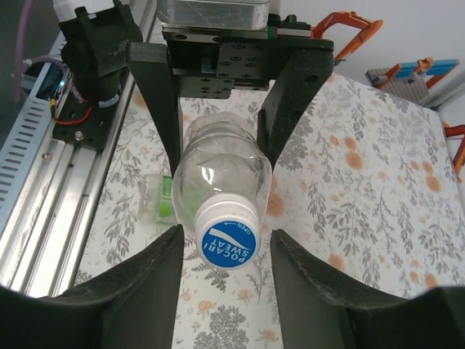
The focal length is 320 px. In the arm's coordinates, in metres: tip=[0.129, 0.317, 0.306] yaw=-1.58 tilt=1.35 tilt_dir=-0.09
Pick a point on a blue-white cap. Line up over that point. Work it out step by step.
Blue-white cap: at (227, 237)
Where the gripper would land: (226, 236)
Offset right in the picture ~ -0.002 m
Offset up in the picture ~ -0.004 m
Picture right, in the arm's axes = (cos(yaw), sin(yaw)) = (cos(-1.58), sin(-1.58)) = (-0.009, -1.000)
Picture up, in the arm's axes = (-sin(yaw), cos(yaw)) = (1.000, -0.009)
Move = offset right * picture right + offset up * picture up = -0.002 * (-0.009, -1.000) + (-0.004) * (1.000, -0.009) = (-0.004, 0.002) m
New position = tip + move = (0.129, 0.317) + (-0.004, 0.002) = (0.125, 0.319) m
Distance to move = sqrt((-0.004)**2 + 0.002**2) = 0.004 m
Lined up before moving (within 0.02 m)? 0.004 < 0.02, so yes
